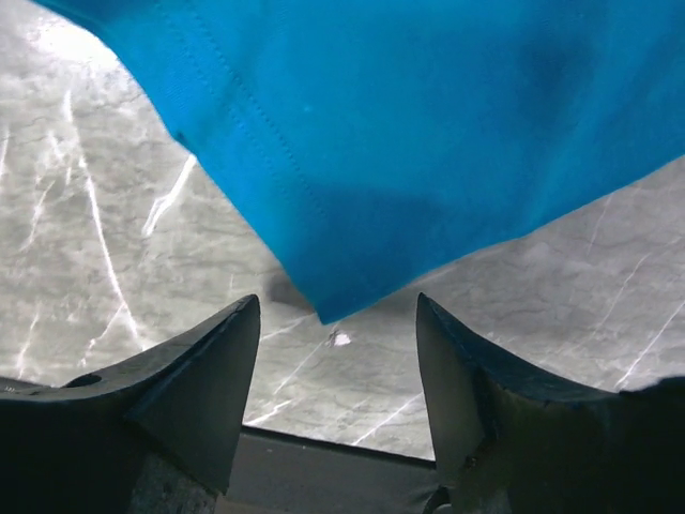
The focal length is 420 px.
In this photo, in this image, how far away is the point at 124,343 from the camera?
180 mm

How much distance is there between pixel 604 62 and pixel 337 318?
112mm

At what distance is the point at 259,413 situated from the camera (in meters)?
0.201

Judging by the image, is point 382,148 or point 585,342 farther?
point 585,342

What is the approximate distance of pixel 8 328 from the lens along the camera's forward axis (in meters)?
0.181

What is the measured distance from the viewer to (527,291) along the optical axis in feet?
0.484

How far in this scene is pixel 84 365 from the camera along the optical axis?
19.2 cm

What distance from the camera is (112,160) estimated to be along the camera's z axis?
0.430 ft

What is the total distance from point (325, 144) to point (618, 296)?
113 millimetres

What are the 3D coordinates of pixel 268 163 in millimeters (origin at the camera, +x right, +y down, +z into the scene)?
(-25, -27, 125)

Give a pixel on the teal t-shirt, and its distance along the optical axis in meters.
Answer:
(407, 129), 0.116 meters

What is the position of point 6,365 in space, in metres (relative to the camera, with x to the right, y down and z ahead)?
(-0.162, 0.052, 0.196)

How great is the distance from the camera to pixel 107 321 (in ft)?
0.569

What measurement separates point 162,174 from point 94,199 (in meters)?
0.028

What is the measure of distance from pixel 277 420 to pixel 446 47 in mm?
175

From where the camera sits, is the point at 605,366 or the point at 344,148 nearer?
the point at 344,148

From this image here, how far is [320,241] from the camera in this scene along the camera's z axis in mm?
140

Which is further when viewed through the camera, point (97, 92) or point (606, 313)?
point (606, 313)
